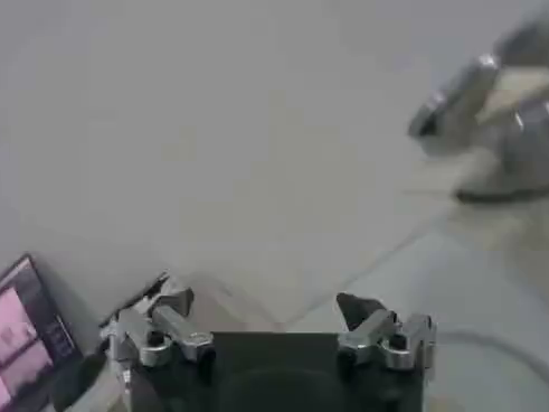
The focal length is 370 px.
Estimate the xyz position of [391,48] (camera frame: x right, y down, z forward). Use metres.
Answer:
(0.193, -0.261, 0.625)

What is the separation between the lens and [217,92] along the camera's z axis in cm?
66.5

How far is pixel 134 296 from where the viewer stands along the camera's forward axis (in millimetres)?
755

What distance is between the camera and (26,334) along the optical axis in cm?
74.4

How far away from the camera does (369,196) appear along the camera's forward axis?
0.689m

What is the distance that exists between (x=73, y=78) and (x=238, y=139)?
0.342 m

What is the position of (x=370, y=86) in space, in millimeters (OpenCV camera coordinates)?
(163, -204, 642)

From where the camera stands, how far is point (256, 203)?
2.324ft

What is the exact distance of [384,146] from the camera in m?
0.666

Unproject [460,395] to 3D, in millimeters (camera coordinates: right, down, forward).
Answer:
(184, 189, 378)

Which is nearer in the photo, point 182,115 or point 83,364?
point 83,364

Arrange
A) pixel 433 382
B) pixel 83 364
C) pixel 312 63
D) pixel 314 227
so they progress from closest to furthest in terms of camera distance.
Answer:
1. pixel 433 382
2. pixel 83 364
3. pixel 312 63
4. pixel 314 227

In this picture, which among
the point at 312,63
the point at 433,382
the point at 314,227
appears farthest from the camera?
the point at 314,227

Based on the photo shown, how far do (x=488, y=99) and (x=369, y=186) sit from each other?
27.9 cm

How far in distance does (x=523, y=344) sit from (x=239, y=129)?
1.678ft

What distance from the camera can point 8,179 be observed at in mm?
733

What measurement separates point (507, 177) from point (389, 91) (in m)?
0.385

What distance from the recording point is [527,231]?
0.319 m

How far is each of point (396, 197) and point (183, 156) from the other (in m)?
0.402

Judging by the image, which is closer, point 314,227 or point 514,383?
point 514,383

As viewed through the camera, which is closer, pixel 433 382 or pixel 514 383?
pixel 514 383

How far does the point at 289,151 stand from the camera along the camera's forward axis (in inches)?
26.78

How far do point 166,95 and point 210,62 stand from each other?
104 mm
